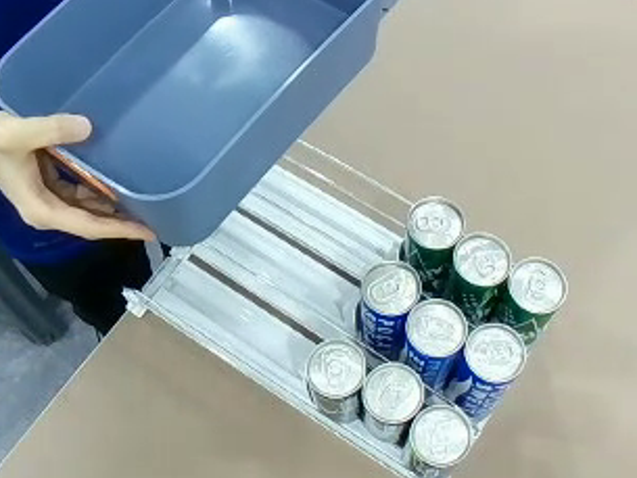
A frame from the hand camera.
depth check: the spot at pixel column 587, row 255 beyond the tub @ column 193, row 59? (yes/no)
yes

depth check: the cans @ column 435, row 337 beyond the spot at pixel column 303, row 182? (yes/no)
no

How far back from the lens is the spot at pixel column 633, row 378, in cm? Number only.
73.3

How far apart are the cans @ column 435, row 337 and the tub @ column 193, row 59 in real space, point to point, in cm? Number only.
31.5

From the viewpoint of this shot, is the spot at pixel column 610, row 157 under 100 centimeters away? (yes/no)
yes

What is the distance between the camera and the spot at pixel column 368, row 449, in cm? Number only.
69.9

